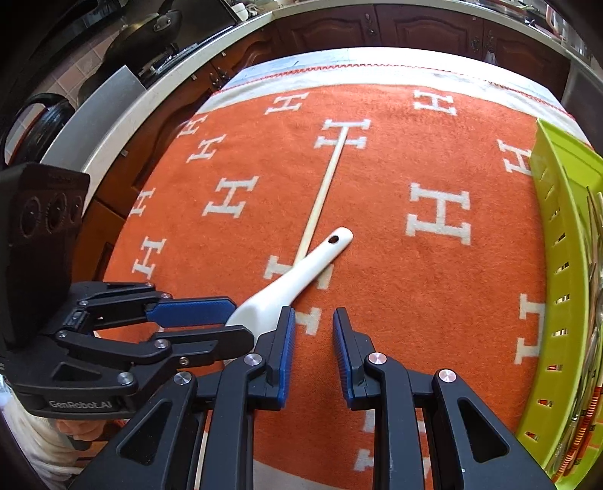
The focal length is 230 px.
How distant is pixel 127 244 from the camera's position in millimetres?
229

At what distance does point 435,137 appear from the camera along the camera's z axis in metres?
0.16

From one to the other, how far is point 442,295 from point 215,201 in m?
0.20

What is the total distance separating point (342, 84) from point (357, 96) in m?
0.04

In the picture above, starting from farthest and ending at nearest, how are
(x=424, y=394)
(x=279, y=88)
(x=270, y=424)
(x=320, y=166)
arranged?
(x=279, y=88)
(x=320, y=166)
(x=270, y=424)
(x=424, y=394)

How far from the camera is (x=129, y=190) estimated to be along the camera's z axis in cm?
30.6

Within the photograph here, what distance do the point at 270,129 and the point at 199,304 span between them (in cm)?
19.3

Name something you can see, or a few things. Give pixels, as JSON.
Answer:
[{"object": "green tray", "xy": [558, 271]}]

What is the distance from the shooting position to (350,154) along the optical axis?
17.7 centimetres

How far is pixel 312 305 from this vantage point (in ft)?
0.46

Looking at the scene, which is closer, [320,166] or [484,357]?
[484,357]

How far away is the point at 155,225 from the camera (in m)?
0.22

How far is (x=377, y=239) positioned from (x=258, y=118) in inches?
8.34

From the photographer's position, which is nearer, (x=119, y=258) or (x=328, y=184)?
(x=328, y=184)

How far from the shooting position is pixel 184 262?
18.2 cm

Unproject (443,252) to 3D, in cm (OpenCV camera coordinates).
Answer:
(8.2, -0.3, 12.8)

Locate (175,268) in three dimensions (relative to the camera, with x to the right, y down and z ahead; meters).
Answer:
(-0.123, 0.010, 0.184)

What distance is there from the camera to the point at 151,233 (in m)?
0.22
